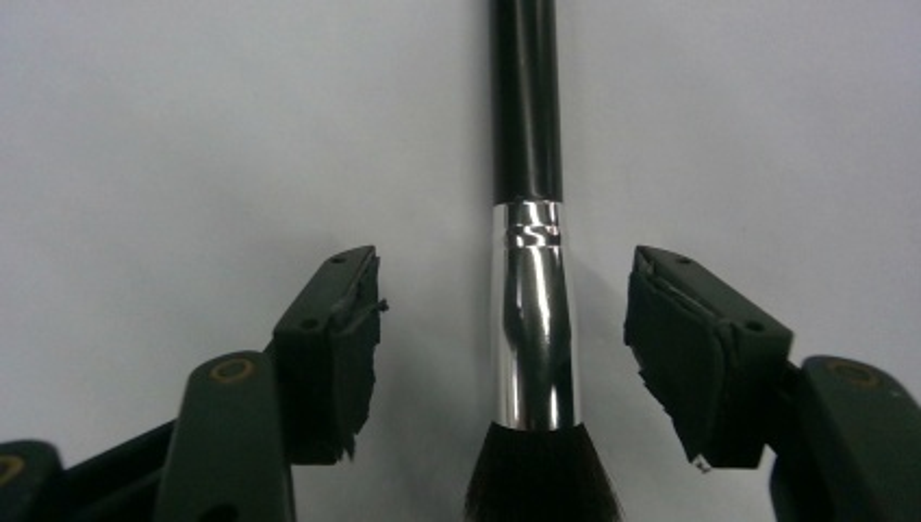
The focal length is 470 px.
The object referred to as the silver ferrule is roughly 50 mm long.
Edge to edge, the silver ferrule spans 19 mm.
The distance separating the silver ferrule located at (x=533, y=299) and the brush located at (x=539, y=481) is roughly 39 mm.
